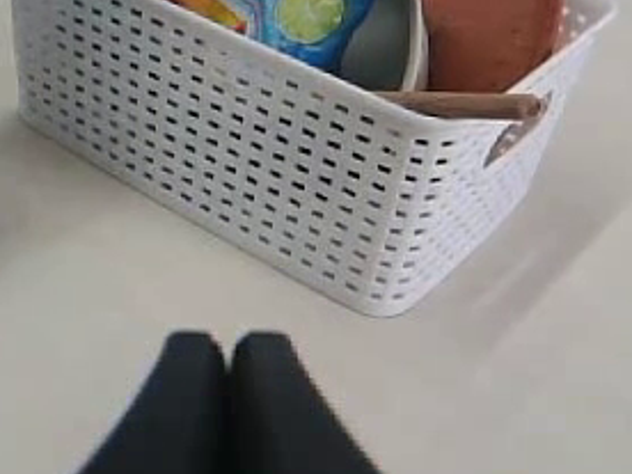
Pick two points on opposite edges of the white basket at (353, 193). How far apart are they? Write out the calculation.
Real size ≈ 21.6 cm
Edge pixels: (17, 47), (536, 163)
Apparent size = √((536 - 17)² + (163 - 47)²) = 532 px
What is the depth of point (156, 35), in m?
0.410
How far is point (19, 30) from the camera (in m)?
0.466
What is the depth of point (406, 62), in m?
0.401
